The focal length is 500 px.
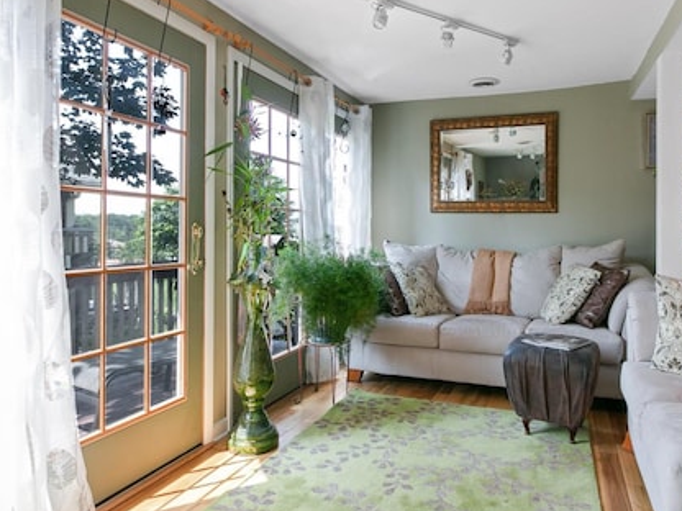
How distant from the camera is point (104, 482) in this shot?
2.29m

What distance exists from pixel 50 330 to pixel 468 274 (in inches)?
117

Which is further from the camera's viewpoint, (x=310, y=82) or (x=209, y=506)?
(x=310, y=82)

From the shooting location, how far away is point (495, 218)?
4386 millimetres

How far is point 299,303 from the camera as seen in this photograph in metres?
3.39

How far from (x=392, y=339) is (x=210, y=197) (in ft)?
5.53

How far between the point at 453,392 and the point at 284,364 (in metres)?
1.21

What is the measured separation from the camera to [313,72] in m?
3.79

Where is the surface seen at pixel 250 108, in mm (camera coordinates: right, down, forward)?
(-551, -911, 3145)

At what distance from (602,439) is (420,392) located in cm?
125

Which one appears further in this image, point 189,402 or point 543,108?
point 543,108

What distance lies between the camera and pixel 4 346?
1731 mm

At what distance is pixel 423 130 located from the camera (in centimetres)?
459

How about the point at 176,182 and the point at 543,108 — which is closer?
the point at 176,182

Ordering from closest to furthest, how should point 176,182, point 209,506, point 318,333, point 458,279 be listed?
1. point 209,506
2. point 176,182
3. point 318,333
4. point 458,279

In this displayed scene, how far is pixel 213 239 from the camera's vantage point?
9.32 ft

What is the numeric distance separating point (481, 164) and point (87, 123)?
321 centimetres

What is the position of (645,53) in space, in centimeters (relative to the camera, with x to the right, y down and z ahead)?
(206, -137, 316)

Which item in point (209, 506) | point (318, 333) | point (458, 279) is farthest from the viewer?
point (458, 279)

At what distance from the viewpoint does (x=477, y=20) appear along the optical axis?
9.13 ft

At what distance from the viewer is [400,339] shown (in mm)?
3669

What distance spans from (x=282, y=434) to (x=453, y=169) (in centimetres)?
274

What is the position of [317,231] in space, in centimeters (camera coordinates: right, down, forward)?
(-16, -18, 366)
